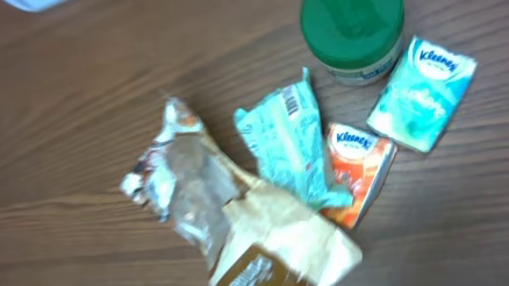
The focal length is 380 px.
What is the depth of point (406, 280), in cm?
30.8
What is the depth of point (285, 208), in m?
0.280
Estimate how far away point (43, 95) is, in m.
0.464
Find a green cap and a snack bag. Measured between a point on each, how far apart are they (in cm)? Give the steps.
Green cap: pixel (352, 1), depth ~ 24.3 cm
Snack bag: pixel (280, 255), depth ~ 27.8 cm
Difference in the image plane ~ 17.7 cm
Depth difference = 27.8 - 24.3 = 3.5 cm
Distance = sqrt(difference in the image plane**2 + depth difference**2) = sqrt(17.7**2 + 3.5**2) = 18.0 cm
